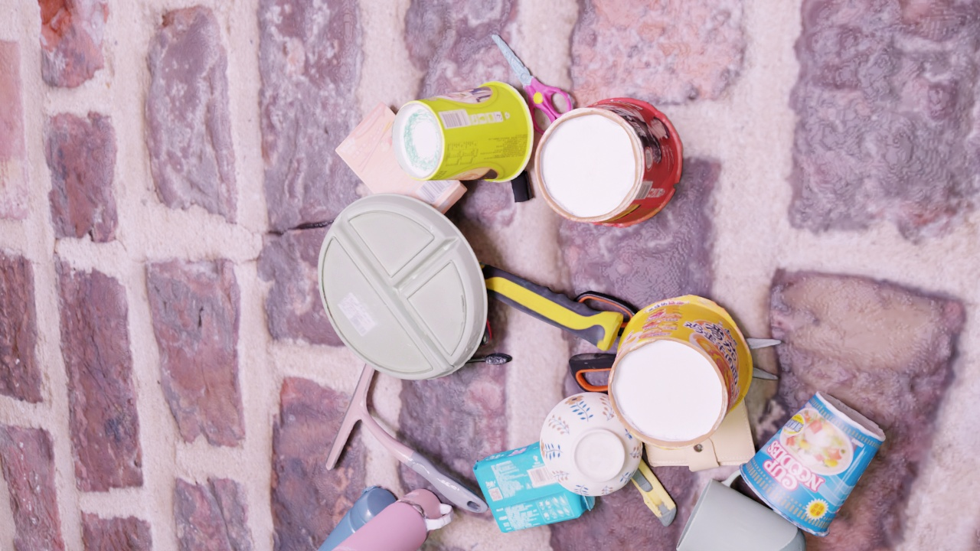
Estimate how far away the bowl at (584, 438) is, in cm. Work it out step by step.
Edge pixels: (591, 392), (592, 496)
Actual span ≈ 11.3 cm
Apparent span = sqrt((592 - 591)^2 + (496 - 392)^2) = 104 px
Focal length ≈ 700 px
Depth = focal length * actual span / apparent span = 700 * 11.3 / 104 = 76.1 cm
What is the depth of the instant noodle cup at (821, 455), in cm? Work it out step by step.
Edge pixels: (847, 405), (776, 512)
Actual span ≈ 12.4 cm
Apparent span = sqrt((847 - 776)^2 + (512 - 405)^2) = 128 px
Depth = focal length * actual span / apparent span = 700 * 12.4 / 128 = 67.8 cm
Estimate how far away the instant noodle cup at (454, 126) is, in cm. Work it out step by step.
Edge pixels: (391, 135), (534, 135)
Actual span ≈ 15.2 cm
Apparent span = 534 - 391 = 143 px
Depth = focal length * actual span / apparent span = 700 * 15.2 / 143 = 74.4 cm
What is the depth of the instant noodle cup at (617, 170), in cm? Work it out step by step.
Edge pixels: (534, 162), (682, 162)
Actual span ≈ 14.9 cm
Apparent span = 682 - 534 = 148 px
Depth = focal length * actual span / apparent span = 700 * 14.9 / 148 = 70.5 cm
